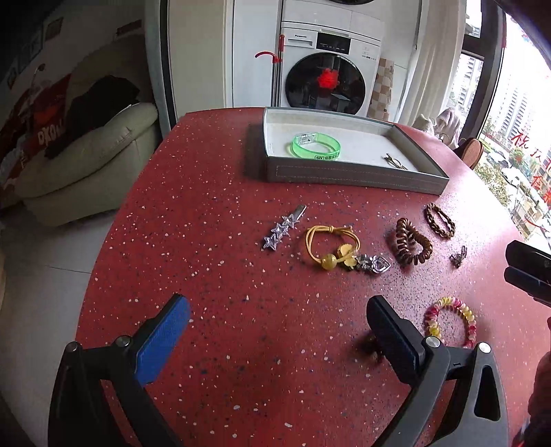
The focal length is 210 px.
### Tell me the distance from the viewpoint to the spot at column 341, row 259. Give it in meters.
About 0.178 meters.

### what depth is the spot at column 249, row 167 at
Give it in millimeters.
The camera is 276 millimeters from the spot at column 249, row 167.

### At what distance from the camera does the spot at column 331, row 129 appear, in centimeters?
Estimated at 38.0 centimeters.

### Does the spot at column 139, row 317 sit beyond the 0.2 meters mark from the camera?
no

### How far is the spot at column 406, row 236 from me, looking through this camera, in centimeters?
It's about 19.2 centimeters away.

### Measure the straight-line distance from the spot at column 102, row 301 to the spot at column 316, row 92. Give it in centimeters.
My estimate is 134.4 centimeters.

